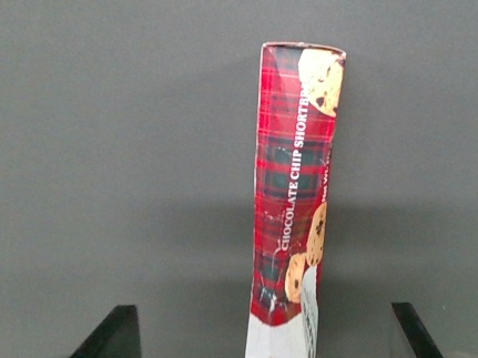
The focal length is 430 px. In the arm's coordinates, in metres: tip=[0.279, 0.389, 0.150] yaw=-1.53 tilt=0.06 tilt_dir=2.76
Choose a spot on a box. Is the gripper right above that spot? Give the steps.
Box: pixel (295, 195)
Where the gripper would land: (272, 237)
Error right in the image ≈ 0.013 m
Error up in the image ≈ 0.023 m
Image right, in the arm's axes = (cos(yaw), sin(yaw)) = (cos(-1.53), sin(-1.53)) = (0.041, -0.999)
Image up, in the arm's axes = (-sin(yaw), cos(yaw)) = (0.999, 0.041)
Move = error right × image right + error up × image up = 0.013 × (0.041, -0.999) + 0.023 × (0.999, 0.041) = (0.024, -0.012) m
Goal = tip + move = (0.279, 0.389) + (0.024, -0.012) = (0.303, 0.377) m
Length of the move = √(0.024² + (-0.012)²) = 0.027 m
Lined up (within 0.02 m)? 0.027 ≥ 0.02, so no
